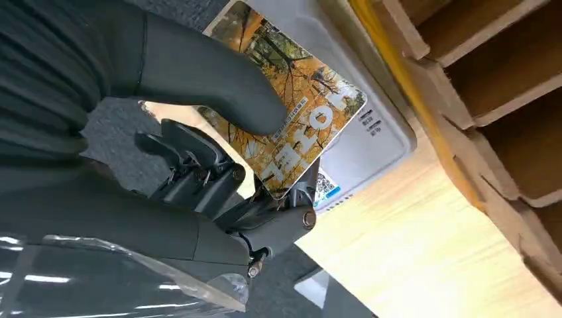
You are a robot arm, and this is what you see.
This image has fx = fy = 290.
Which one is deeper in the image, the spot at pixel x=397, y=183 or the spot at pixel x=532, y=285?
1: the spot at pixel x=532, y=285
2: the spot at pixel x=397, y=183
1

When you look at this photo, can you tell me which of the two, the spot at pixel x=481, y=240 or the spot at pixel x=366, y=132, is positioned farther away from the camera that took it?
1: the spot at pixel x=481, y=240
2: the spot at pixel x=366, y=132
1

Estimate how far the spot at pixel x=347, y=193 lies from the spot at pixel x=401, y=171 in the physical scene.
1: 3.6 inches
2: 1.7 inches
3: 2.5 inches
2

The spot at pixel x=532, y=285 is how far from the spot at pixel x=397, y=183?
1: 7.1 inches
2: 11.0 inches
1

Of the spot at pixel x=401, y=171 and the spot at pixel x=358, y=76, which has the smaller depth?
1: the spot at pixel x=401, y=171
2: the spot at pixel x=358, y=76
2

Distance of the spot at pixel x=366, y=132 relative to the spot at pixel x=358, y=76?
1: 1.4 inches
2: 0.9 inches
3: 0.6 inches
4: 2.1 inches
1

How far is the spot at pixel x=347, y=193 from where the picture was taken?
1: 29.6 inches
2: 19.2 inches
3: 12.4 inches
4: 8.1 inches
4

